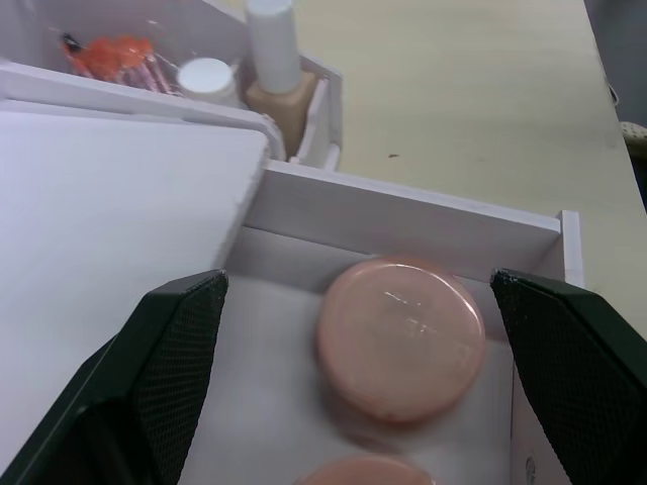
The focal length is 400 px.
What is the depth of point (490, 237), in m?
0.13
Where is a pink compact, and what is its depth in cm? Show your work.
Location: (400, 332)
Endpoints: (317, 339), (484, 339)
Span in pixels = 484 - 317 = 167 px
Actual span ~ 5.2 cm
Depth = focal length * actual span / span in pixels = 400 * 5.2 / 167 = 12.5 cm
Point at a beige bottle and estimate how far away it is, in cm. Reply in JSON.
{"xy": [281, 91], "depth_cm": 20.9}
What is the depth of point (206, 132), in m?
0.13
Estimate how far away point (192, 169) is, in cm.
12.4
